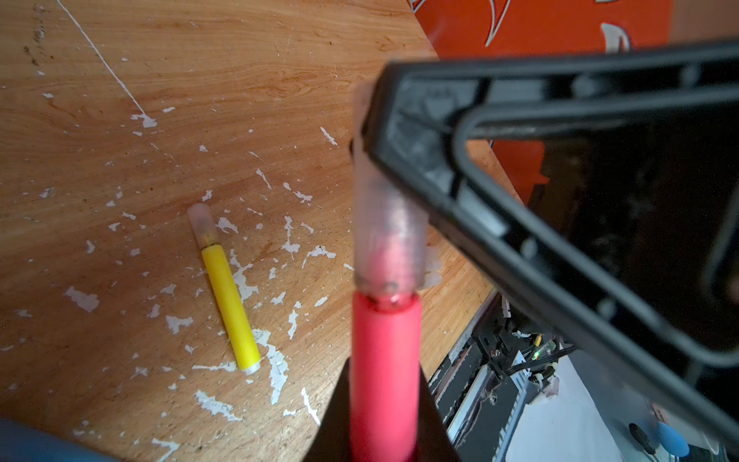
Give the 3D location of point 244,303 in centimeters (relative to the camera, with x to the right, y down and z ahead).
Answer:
(-11.1, 6.5, 21.9)

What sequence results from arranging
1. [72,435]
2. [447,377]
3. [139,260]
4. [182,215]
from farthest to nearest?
[447,377] → [182,215] → [139,260] → [72,435]

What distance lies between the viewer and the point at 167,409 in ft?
0.575

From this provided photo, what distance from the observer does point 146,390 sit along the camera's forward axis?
17.3 centimetres

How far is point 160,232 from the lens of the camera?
0.205 meters

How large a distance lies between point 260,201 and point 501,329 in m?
0.356

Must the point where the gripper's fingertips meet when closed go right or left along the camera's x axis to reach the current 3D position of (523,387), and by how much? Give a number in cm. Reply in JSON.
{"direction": "right", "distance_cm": 21.1}

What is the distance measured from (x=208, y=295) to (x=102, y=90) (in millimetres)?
182

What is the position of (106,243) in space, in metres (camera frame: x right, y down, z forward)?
(-0.193, 0.014, 0.186)

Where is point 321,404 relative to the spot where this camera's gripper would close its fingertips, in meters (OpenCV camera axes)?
(-0.047, 0.097, 0.132)

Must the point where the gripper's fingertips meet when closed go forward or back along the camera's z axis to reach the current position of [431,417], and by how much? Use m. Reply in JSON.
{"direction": "back", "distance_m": 0.021}

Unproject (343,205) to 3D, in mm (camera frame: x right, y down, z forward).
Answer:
(-39, -19, 306)

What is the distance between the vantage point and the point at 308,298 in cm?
24.9

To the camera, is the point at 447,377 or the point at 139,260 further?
the point at 447,377

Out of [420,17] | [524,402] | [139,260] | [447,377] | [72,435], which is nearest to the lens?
[72,435]

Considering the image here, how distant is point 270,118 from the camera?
0.292 metres

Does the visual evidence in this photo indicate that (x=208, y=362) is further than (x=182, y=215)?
No

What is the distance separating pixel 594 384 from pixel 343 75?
2.169 ft

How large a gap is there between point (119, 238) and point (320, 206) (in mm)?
164

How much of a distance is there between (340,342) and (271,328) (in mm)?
67

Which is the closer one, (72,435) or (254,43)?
(72,435)

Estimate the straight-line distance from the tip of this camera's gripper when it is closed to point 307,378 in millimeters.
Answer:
164

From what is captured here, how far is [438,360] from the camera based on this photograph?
12.09 inches

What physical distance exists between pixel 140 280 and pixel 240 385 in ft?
0.339

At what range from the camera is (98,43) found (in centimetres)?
22.4

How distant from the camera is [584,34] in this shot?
0.464 m

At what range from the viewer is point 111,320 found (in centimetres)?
17.5
